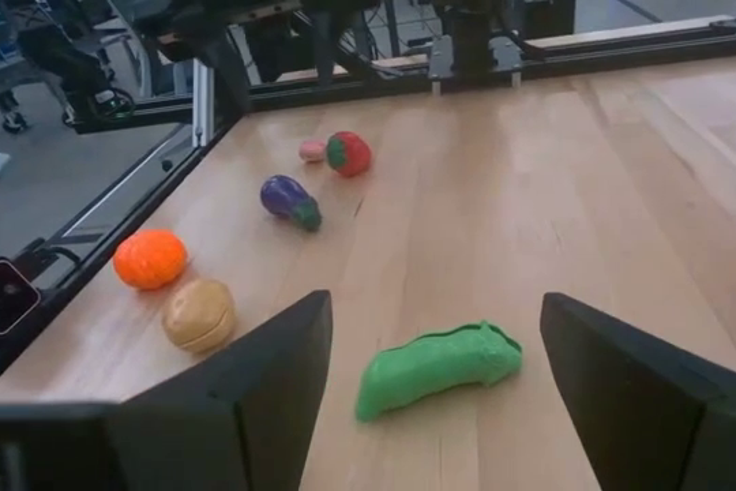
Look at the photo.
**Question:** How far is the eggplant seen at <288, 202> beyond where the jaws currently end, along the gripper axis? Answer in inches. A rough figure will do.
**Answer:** About 11 inches

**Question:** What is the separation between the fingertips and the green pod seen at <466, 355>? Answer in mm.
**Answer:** About 133 millimeters

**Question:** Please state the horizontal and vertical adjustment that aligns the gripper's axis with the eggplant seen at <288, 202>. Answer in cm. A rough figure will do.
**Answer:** Left: 11 centimeters, down: 5 centimeters

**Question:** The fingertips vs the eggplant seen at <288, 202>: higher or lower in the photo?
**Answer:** Lower

